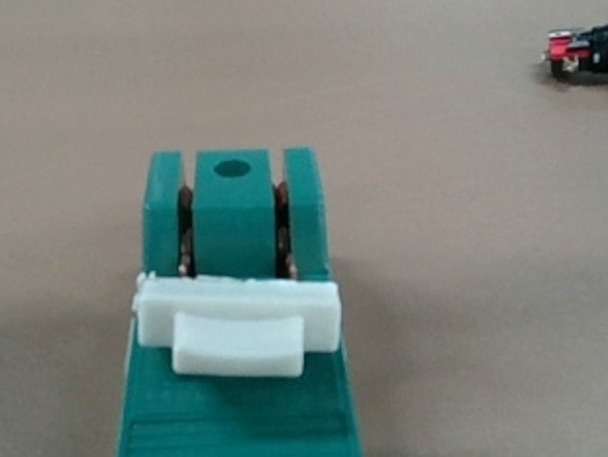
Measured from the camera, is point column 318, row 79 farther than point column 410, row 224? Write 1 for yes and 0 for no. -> 1
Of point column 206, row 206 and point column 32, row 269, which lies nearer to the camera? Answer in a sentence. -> Comparing point column 206, row 206 with point column 32, row 269, the nearer to the camera is point column 206, row 206.
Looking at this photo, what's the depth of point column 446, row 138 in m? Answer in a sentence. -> From the lens, point column 446, row 138 is about 0.303 meters away.
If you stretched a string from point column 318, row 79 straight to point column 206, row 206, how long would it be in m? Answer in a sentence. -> The straight-line distance between point column 318, row 79 and point column 206, row 206 is 0.202 meters.
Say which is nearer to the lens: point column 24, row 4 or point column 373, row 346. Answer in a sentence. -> Of point column 373, row 346 and point column 24, row 4, the one nearer the lens is point column 373, row 346.
